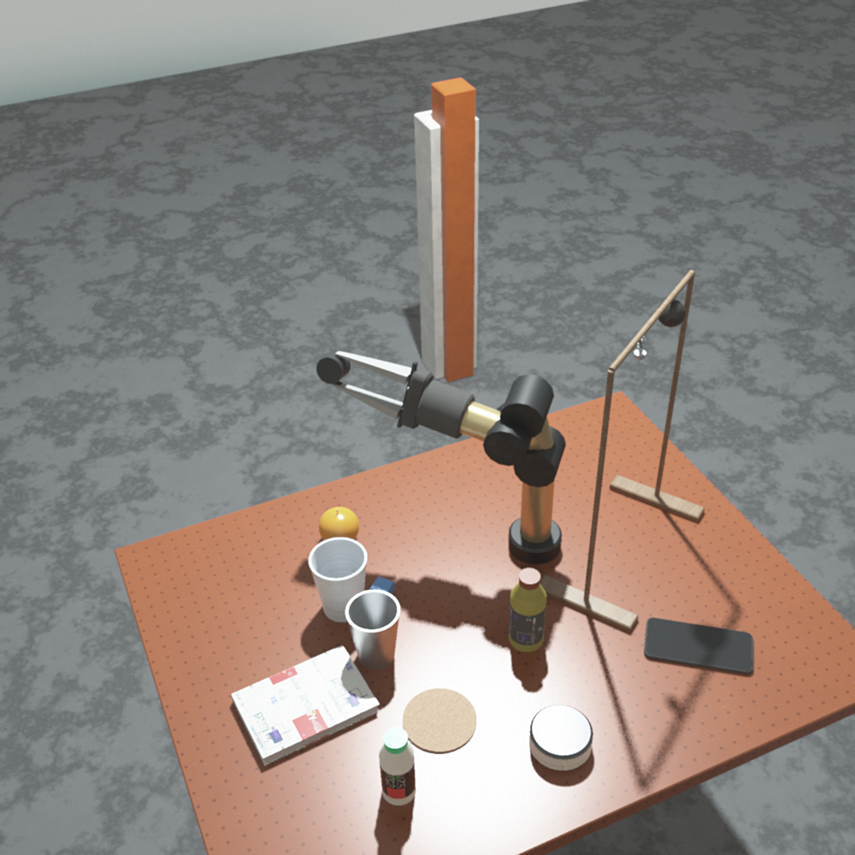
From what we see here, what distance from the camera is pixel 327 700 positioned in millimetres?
1486

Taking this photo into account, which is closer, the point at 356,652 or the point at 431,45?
the point at 356,652

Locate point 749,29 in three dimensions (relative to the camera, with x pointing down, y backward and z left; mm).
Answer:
(-2127, -5671, -1720)

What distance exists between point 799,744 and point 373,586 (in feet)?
3.927

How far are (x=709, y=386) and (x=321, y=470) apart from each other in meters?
1.228

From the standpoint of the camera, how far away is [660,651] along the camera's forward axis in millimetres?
1550

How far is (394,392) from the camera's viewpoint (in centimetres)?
330.0

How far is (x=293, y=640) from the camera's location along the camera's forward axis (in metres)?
1.591

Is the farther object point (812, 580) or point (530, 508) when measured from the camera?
point (812, 580)

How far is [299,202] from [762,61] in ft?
8.511

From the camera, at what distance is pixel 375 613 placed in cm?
155.3

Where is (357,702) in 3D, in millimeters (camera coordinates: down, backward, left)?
(384, -1482, 97)

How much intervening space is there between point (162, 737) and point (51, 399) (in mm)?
1362

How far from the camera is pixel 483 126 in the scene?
479.5cm

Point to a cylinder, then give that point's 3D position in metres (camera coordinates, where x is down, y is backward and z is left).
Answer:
(333, 368), at (-0.090, -1.599, 0.142)

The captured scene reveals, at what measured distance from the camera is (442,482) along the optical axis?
1.853m

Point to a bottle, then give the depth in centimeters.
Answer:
[397, 768], 132.6 centimeters

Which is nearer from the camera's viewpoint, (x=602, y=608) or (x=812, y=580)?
(x=602, y=608)

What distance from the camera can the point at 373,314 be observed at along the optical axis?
364.1cm
